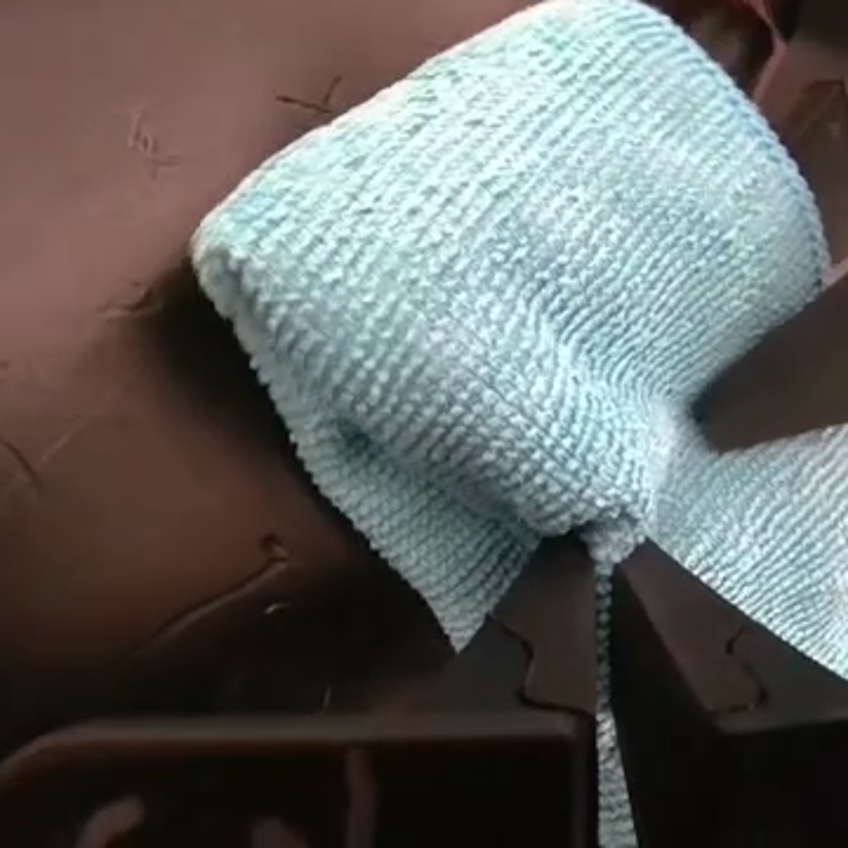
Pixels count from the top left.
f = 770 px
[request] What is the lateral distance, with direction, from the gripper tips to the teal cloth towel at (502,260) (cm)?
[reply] left: 1.3
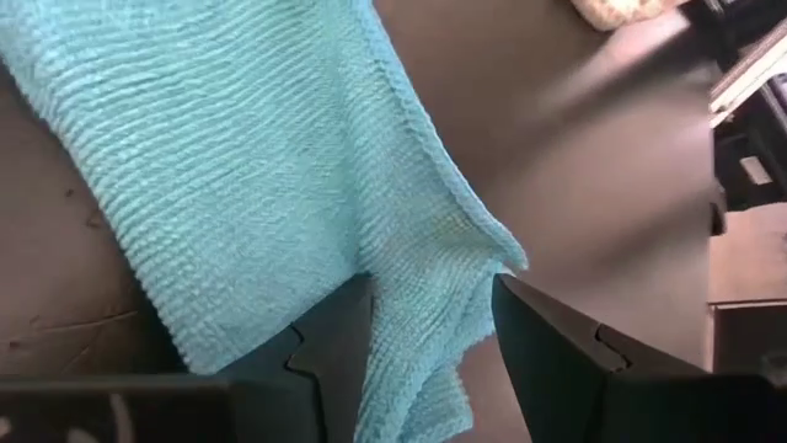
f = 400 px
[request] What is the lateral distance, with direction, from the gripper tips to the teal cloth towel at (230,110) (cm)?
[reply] left: 5.5
